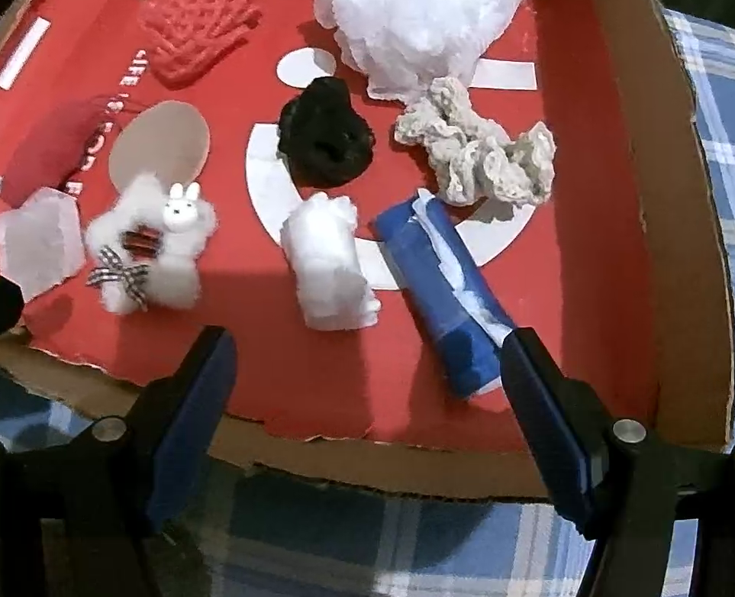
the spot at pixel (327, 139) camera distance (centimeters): 18
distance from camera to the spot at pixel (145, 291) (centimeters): 17
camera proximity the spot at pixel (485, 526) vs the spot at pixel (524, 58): spot at pixel (485, 526)
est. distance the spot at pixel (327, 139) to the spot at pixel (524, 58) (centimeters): 12
